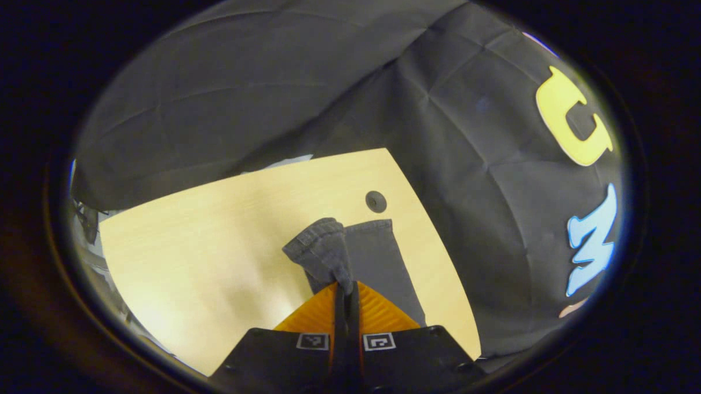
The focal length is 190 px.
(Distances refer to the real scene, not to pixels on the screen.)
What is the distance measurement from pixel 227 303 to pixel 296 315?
22.9 centimetres

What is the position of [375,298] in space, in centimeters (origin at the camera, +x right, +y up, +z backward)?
(1.5, -7.0, -9.7)

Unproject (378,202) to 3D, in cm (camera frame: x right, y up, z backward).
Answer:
(6.1, -1.3, -39.7)

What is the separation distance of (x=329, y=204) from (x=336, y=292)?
0.246 m

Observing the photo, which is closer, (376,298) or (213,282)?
(376,298)

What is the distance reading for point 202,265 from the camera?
0.681 ft

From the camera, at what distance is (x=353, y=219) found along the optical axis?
1.152 feet

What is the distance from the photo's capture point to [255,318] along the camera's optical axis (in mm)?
201

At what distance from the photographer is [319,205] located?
1.101 feet

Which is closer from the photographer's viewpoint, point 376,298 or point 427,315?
point 376,298

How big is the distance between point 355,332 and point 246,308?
0.250m

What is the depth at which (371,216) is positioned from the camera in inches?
14.63

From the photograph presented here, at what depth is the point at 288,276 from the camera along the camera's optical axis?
0.851 feet

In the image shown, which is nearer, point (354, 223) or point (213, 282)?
point (213, 282)

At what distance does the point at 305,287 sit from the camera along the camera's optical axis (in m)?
0.261

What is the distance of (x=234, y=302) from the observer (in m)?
0.202

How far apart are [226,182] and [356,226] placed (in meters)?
0.264

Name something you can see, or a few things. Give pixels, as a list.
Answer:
- light wooden table (207,247)
